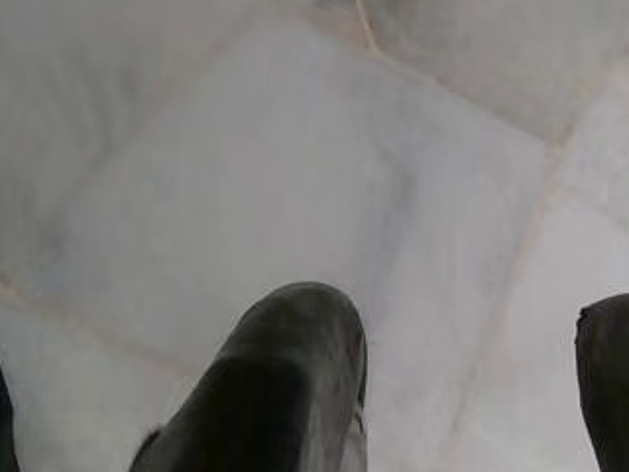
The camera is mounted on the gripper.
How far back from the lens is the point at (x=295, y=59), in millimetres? It's roughly 643 millimetres from the lens.
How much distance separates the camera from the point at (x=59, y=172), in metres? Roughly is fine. 0.65 metres, roughly.
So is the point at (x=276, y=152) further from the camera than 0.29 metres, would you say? yep
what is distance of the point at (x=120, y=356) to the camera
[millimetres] It's 646 millimetres away.
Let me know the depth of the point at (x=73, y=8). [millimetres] Around 651 millimetres.
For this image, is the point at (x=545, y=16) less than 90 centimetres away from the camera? yep
